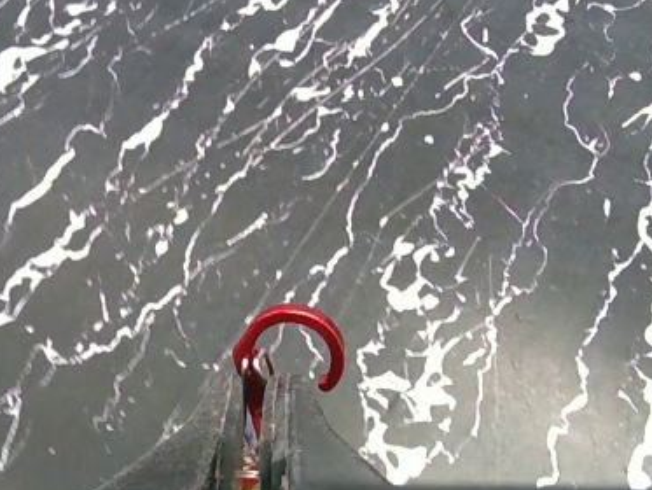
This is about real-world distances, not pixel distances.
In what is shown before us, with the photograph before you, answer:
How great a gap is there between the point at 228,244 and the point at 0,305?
0.129 m

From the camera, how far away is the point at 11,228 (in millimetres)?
393

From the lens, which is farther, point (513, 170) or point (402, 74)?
point (402, 74)

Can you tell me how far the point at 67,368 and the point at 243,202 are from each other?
0.130 metres

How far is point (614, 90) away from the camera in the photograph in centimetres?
40.7

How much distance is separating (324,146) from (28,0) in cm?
26.3

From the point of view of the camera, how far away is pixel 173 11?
1.573 feet

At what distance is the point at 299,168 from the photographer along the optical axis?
1.304ft

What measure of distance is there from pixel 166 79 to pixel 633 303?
0.304 m

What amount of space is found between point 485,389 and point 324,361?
0.077 metres

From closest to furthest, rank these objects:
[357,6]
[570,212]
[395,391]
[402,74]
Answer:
[395,391]
[570,212]
[402,74]
[357,6]

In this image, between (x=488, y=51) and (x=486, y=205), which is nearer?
(x=486, y=205)

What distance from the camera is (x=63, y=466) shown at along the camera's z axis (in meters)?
0.314

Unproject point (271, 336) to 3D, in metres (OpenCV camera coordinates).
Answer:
(-0.027, 0.046, 0.342)

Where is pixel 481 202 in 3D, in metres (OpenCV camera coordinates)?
(0.083, -0.022, 0.374)

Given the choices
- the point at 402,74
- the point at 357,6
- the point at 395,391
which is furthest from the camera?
the point at 357,6

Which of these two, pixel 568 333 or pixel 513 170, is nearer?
pixel 568 333

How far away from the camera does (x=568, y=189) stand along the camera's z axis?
0.374 m

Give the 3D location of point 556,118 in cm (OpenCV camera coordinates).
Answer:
(13.0, -7.1, 40.0)

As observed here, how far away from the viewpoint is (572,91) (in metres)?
0.409

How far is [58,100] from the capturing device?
1.459 ft

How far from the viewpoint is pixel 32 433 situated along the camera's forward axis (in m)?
0.325

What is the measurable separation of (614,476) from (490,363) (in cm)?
7.2
